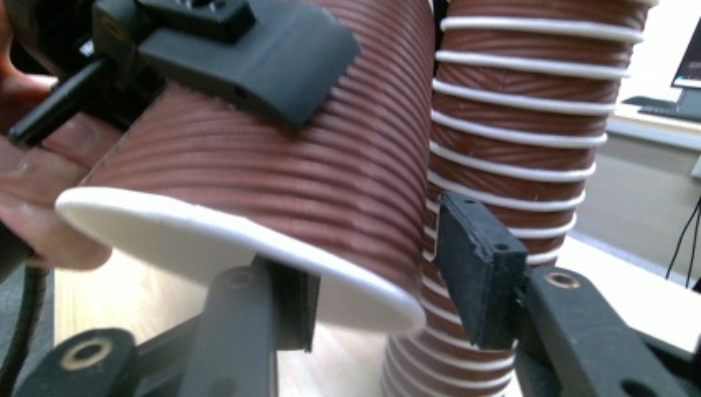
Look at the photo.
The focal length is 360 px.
> what depth is the cup wall @ (314,166) at
Close to 0.093 metres.
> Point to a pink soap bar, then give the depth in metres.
I can't tell, because I don't see any pink soap bar.
